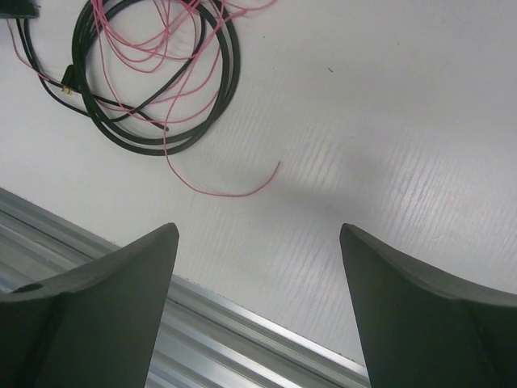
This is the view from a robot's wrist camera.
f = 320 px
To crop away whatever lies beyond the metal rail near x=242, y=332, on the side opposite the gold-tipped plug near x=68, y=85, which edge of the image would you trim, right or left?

right

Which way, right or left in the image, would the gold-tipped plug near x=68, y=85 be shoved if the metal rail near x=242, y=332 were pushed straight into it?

left

